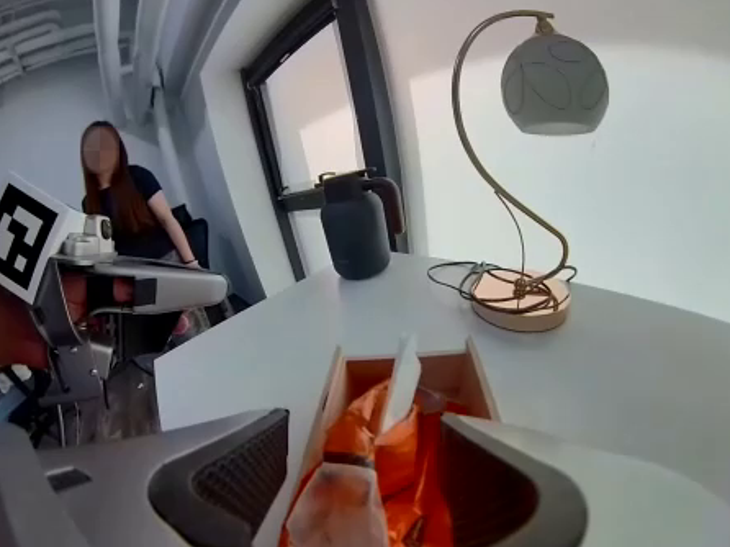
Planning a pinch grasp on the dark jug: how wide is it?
It's about 16 centimetres across.

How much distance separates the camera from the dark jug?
47 centimetres.

